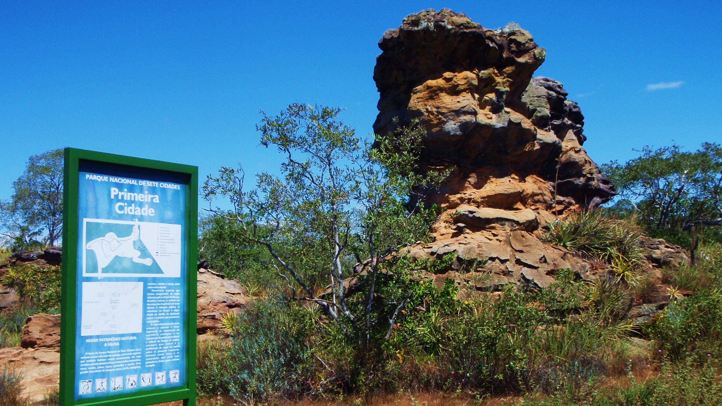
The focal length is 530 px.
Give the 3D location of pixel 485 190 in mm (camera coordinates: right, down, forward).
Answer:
(2772, -274, 11828)

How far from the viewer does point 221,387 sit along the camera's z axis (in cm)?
792

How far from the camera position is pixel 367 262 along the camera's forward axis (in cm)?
839

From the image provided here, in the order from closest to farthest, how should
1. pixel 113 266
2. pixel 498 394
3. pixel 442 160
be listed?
pixel 113 266 → pixel 498 394 → pixel 442 160

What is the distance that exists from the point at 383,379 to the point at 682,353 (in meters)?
4.52

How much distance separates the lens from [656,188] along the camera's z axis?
20125 mm

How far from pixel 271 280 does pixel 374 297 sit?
6.06 metres

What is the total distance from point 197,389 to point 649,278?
893 centimetres

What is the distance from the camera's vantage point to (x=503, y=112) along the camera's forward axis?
38.7 feet

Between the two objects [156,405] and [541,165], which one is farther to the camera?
[541,165]

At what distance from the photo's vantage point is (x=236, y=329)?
9.66 meters

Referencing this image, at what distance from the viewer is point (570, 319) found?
27.7ft

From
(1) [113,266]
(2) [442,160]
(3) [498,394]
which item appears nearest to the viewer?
(1) [113,266]

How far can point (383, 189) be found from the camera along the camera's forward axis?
7664mm

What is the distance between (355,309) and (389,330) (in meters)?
0.74

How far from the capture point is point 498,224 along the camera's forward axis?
37.0 ft

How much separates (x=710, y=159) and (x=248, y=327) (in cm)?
1942

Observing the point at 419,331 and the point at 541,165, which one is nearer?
the point at 419,331

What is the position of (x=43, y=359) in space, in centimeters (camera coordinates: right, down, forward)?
(-635, 314, 1064)

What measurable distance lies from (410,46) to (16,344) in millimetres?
11786

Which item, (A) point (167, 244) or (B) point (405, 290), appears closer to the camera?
(A) point (167, 244)

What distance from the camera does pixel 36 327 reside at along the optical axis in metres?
11.7

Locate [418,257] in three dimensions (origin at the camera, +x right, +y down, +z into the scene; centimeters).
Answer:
(112, 106, 1039)
